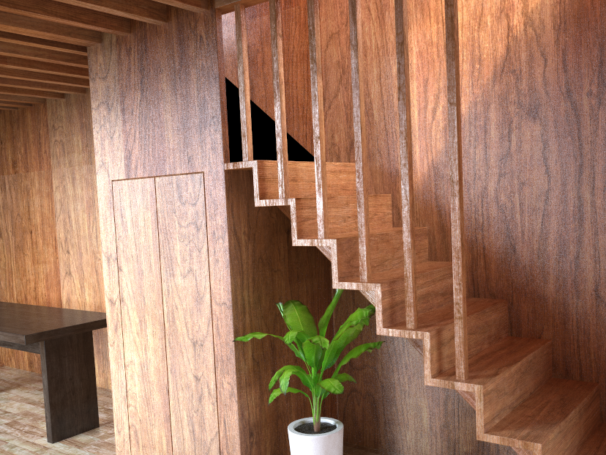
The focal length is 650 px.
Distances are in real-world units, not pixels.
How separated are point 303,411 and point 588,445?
1.45 meters

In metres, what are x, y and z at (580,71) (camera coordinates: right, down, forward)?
(1.20, -0.67, 2.84)

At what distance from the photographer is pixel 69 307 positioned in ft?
17.4

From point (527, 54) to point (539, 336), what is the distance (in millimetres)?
1294

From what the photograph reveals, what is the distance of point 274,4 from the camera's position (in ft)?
9.28

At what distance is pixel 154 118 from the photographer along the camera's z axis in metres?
3.29

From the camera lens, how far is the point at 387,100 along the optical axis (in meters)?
3.42

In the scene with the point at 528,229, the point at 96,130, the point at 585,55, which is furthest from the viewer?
the point at 96,130

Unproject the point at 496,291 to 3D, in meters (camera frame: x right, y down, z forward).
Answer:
(0.93, 0.31, 3.12)

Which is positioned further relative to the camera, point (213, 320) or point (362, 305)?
point (362, 305)

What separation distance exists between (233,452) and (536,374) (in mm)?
1452

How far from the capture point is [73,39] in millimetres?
3415

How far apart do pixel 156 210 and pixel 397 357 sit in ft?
4.90

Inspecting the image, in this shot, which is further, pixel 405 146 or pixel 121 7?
pixel 121 7

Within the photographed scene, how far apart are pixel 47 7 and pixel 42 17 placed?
48mm

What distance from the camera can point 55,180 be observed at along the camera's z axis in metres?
5.31

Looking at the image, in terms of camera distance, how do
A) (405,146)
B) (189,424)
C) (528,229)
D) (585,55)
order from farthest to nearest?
(189,424) → (528,229) → (585,55) → (405,146)

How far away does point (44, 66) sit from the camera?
13.5ft

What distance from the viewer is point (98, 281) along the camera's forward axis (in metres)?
5.05

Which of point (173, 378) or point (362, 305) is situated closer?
point (173, 378)

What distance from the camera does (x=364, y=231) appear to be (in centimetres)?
262

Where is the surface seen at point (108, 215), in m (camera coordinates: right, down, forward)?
(-1.07, -0.07, 3.57)

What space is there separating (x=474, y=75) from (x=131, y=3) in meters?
1.64
